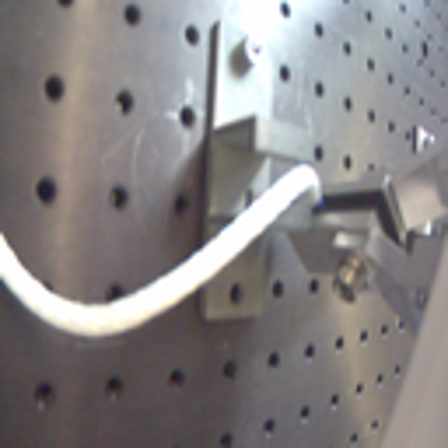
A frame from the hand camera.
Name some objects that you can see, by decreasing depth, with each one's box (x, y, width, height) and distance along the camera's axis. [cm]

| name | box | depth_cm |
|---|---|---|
| metal screw | [413, 126, 21, 28] | 23.3 |
| metal screw | [245, 35, 17, 31] | 13.9 |
| metal mounting bracket | [203, 24, 109, 298] | 12.1 |

